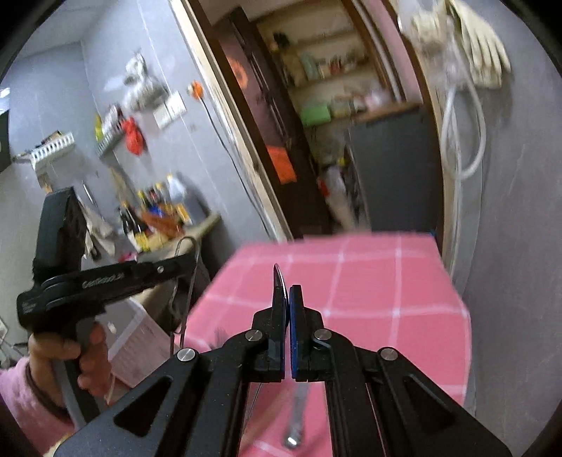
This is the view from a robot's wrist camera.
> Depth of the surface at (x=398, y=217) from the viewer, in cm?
106.8 cm
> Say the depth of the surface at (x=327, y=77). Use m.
1.461 m
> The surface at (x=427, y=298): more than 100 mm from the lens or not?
yes
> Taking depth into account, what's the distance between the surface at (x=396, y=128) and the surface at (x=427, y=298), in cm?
90.7 cm
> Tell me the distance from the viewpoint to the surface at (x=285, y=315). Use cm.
9.1 cm
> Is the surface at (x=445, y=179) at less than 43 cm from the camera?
no
